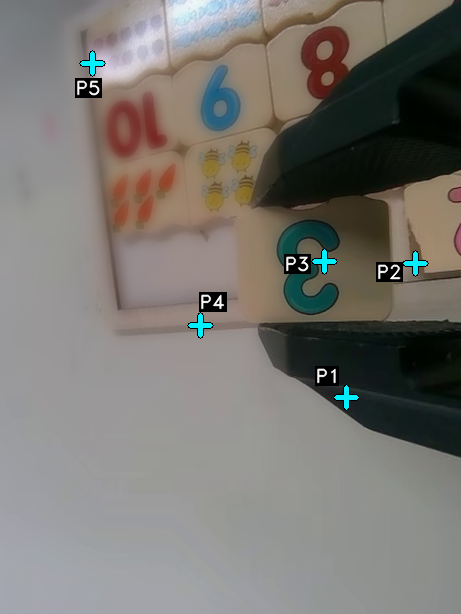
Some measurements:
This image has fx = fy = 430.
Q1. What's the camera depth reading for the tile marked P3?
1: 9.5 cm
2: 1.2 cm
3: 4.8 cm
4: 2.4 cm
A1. 1

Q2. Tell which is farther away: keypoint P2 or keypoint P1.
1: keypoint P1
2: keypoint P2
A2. 2

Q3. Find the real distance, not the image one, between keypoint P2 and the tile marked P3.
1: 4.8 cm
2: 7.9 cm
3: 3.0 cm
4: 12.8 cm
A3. 1

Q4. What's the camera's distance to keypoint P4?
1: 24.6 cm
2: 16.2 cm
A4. 2

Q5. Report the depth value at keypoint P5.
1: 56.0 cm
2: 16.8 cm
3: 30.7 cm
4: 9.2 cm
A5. 2

